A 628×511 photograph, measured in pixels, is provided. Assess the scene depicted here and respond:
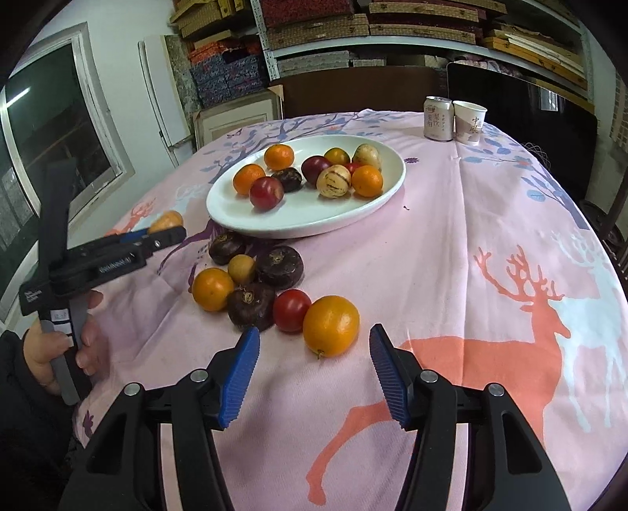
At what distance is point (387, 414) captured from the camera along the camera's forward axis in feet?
0.393

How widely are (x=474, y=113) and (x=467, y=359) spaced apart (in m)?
0.442

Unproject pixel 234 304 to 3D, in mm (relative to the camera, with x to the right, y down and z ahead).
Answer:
(-63, 28, 179)

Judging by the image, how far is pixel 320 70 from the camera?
3.180 ft

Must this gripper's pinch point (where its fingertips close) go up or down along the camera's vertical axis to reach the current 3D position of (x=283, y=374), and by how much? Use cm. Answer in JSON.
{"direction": "down", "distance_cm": 3.5}

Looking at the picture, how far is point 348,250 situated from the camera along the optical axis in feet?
0.736

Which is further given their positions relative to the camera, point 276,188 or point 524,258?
point 276,188

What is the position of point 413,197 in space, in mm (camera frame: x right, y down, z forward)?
(118, -85, 267)

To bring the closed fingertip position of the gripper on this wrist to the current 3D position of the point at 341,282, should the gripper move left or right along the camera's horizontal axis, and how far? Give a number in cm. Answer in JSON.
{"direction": "right", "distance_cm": 2.1}

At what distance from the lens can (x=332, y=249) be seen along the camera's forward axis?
0.229m

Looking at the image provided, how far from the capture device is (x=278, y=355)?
163mm

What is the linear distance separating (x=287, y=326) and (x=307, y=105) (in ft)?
4.244

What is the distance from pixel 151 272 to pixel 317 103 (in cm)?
120.8

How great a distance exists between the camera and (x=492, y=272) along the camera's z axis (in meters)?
0.173

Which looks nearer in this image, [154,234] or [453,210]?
[154,234]

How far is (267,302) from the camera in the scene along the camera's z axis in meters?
0.178

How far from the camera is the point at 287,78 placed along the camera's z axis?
1.009m

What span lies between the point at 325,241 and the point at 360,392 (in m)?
0.146

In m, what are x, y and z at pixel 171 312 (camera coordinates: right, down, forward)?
(-0.144, 0.044, 0.208)

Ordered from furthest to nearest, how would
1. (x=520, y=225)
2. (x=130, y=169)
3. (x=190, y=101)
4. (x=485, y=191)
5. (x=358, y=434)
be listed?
(x=190, y=101), (x=130, y=169), (x=485, y=191), (x=520, y=225), (x=358, y=434)

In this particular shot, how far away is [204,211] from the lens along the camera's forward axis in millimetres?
328

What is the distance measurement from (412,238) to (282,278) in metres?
0.130

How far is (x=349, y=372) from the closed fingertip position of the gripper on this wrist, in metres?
0.040

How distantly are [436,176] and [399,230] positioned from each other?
142 millimetres

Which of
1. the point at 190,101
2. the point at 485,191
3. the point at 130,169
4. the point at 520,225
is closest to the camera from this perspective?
the point at 520,225

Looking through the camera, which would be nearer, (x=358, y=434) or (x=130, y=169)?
(x=358, y=434)

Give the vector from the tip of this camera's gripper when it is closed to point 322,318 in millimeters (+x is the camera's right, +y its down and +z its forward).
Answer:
(3, -5, 18)
